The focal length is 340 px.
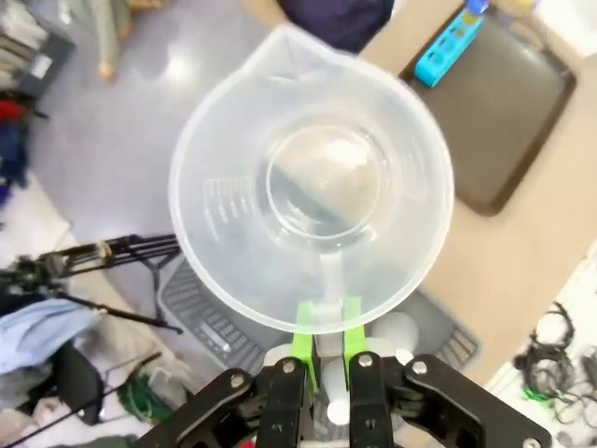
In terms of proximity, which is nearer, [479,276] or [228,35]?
[479,276]

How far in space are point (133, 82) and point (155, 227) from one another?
2.933ft

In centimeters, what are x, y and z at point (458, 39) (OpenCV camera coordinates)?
(27.8, -33.3, 48.5)

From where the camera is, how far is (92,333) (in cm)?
171.6

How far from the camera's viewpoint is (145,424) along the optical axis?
1.570 meters

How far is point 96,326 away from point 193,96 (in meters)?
1.435

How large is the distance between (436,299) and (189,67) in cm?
172.1

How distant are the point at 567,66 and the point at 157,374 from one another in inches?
78.24

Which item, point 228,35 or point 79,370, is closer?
point 79,370

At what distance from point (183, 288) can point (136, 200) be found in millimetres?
1367

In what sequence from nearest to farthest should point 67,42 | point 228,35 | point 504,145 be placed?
1. point 504,145
2. point 228,35
3. point 67,42

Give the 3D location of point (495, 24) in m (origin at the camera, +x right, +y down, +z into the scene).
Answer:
(0.399, -0.417, 0.519)

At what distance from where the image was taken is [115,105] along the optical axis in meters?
1.763

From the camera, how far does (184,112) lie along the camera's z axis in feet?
5.451

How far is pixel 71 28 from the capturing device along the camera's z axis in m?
1.872

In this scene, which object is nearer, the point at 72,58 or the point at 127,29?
the point at 127,29

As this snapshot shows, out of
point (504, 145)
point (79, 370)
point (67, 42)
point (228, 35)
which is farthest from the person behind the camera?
point (67, 42)

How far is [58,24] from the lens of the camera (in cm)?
183.7

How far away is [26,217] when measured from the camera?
1928 millimetres

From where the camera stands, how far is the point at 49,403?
4.635 feet

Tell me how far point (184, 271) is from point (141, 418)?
1.429 metres

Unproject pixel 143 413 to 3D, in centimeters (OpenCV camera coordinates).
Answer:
(-82.0, 95.9, 145.3)

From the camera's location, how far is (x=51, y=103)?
6.251ft
